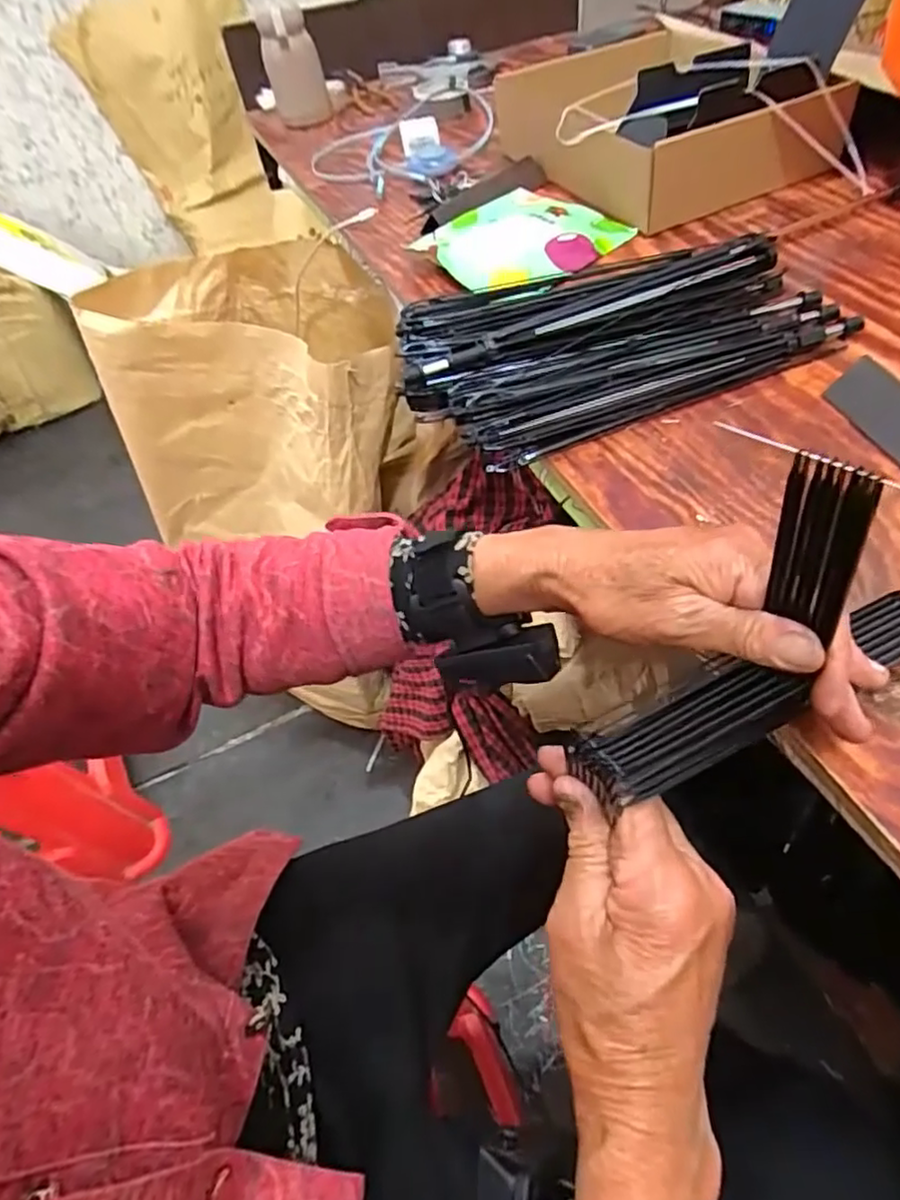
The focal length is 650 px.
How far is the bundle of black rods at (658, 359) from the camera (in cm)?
50.9
